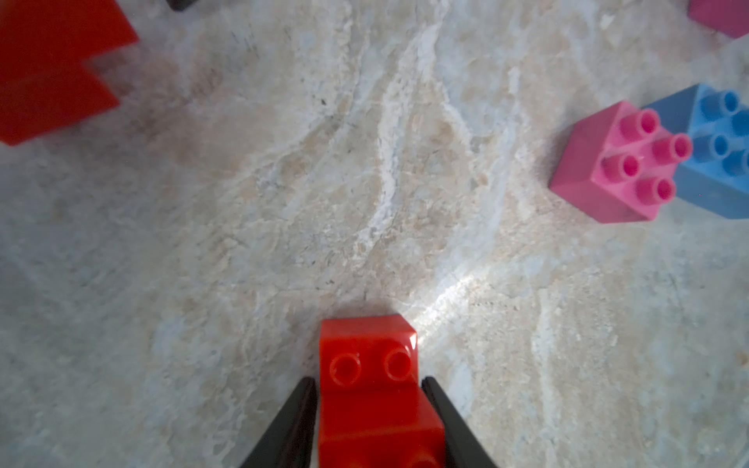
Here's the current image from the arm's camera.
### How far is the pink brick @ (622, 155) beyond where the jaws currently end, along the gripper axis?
The pink brick @ (622, 155) lies ahead of the gripper tips, along the gripper axis, by 3.2 centimeters.

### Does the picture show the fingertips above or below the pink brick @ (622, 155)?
In the picture, the fingertips are below the pink brick @ (622, 155).

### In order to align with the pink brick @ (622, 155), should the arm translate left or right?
In the photo, the pink brick @ (622, 155) is found to the right of the gripper.

